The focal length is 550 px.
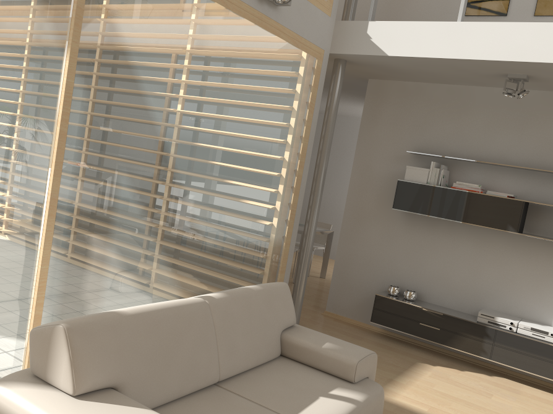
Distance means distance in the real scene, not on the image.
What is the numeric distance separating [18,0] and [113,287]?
169 cm

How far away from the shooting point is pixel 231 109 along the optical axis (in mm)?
4044

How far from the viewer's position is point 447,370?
5.08 m

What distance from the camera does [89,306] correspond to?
3238 mm

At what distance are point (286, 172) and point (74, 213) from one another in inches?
88.6

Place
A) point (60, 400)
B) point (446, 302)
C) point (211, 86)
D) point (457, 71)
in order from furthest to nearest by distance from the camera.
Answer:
1. point (446, 302)
2. point (457, 71)
3. point (211, 86)
4. point (60, 400)

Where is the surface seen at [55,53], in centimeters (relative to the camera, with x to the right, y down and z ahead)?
(-112, -78, 277)

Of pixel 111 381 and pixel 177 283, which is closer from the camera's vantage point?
pixel 111 381

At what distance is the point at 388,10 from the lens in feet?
19.7

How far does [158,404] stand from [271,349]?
3.18 feet

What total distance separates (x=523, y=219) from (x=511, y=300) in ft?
2.62

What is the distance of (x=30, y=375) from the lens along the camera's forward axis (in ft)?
7.33

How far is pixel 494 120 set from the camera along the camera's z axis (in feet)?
17.8

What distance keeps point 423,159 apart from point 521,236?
1.22 m

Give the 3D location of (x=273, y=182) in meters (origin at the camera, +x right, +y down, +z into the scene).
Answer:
(-0.02, -0.21, 4.73)

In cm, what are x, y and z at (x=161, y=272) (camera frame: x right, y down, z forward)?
(-78, 45, 373)

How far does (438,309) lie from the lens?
543cm

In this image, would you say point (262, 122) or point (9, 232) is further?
point (262, 122)

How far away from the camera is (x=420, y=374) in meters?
4.85

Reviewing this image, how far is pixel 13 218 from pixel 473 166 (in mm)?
4318

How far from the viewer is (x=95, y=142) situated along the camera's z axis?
3056mm

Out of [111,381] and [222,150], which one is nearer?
[111,381]

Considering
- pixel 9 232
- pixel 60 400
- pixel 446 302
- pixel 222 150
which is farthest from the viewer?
pixel 446 302
